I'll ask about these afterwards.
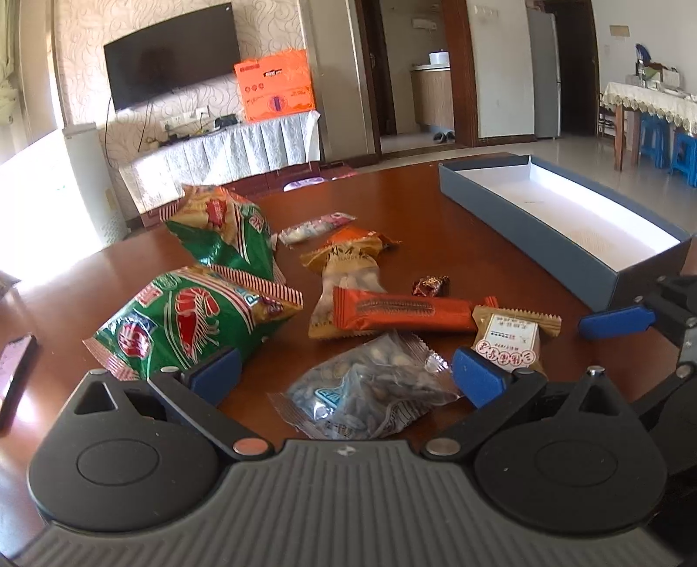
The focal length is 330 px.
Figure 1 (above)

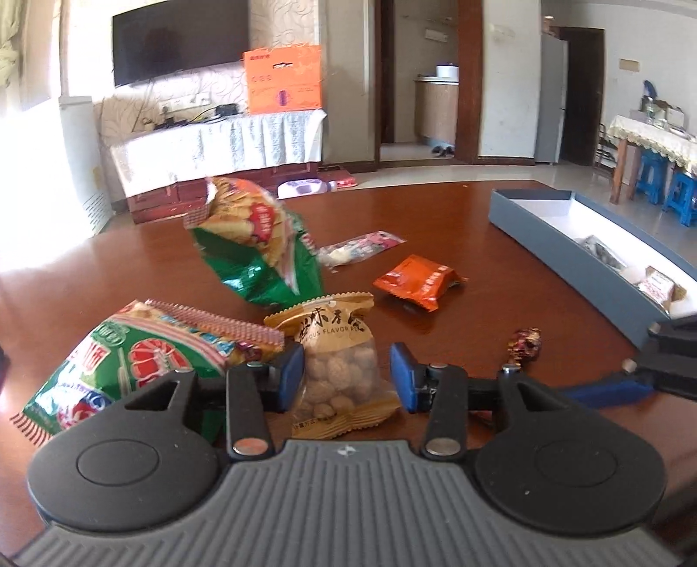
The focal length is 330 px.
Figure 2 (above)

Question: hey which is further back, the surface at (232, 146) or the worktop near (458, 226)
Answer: surface at (232, 146)

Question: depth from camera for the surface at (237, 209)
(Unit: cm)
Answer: 17.3

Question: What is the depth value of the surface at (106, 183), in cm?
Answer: 167.5

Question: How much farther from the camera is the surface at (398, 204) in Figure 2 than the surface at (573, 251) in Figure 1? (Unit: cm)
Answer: 21.4

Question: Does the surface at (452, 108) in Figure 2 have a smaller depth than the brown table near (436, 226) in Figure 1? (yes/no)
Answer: no

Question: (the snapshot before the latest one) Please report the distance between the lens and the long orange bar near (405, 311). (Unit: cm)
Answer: 19.5

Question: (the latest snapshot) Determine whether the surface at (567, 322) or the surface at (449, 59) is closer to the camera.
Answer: surface at (567, 322)

